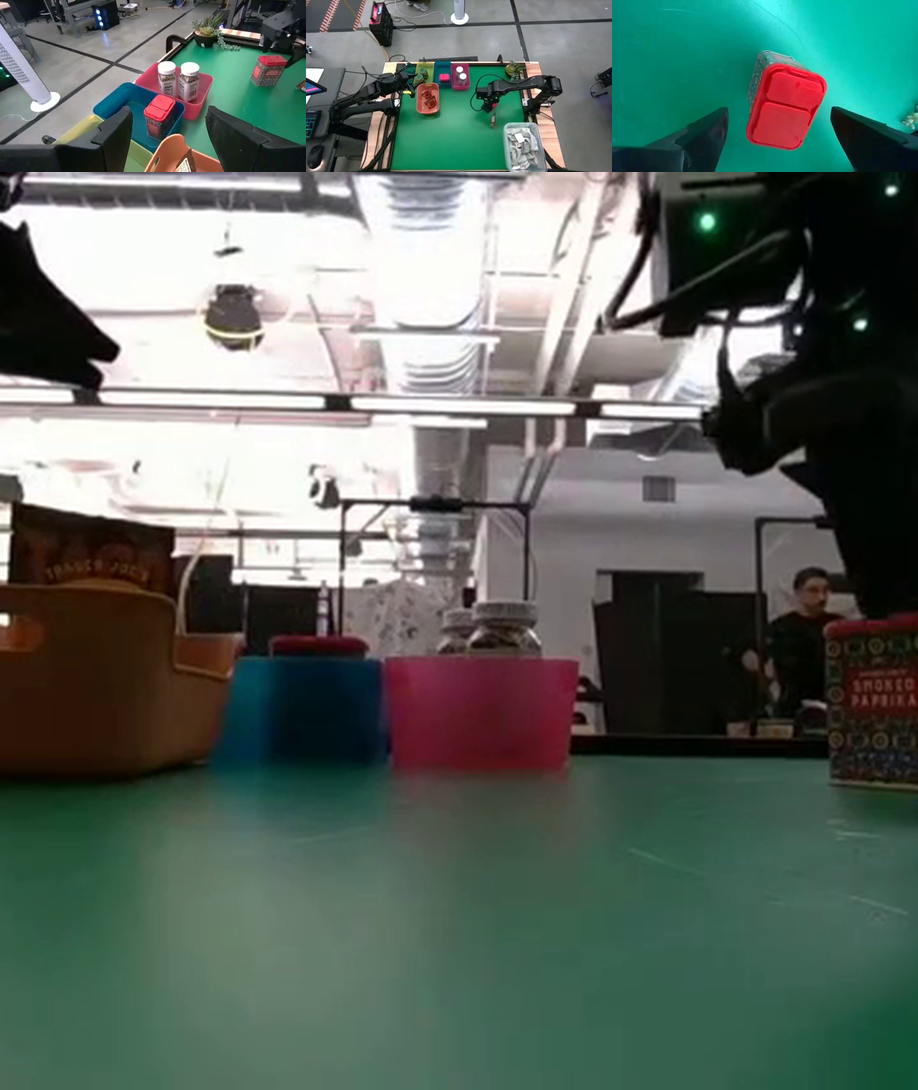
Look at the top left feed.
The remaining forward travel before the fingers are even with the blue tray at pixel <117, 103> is 11.0 in.
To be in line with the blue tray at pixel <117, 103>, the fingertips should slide 4.3 in to the left.
